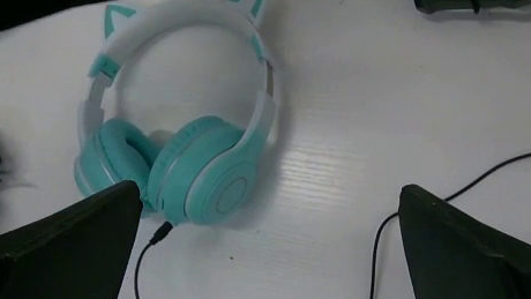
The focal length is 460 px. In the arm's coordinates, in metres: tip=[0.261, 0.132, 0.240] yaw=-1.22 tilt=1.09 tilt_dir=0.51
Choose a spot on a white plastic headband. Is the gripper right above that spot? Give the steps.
White plastic headband: at (134, 25)
Going straight down, the gripper lands at: (363, 213)
Gap right in the picture ≈ -0.201 m
Gap up in the picture ≈ 0.172 m
Picture right, in the arm's axes = (cos(yaw), sin(yaw)) = (cos(-1.22), sin(-1.22)) = (0.344, -0.939)
Picture up, in the arm's axes = (-sin(yaw), cos(yaw)) = (0.939, 0.344)
Move = gap right × picture right + gap up × picture up = -0.201 × (0.344, -0.939) + 0.172 × (0.939, 0.344) = (0.092, 0.248) m
Goal = tip + move = (0.261, 0.132) + (0.092, 0.248) = (0.353, 0.380) m
Length of the move = √(0.092² + 0.248²) = 0.265 m
Lined up (within 0.02 m)? 0.265 ≥ 0.02, so no
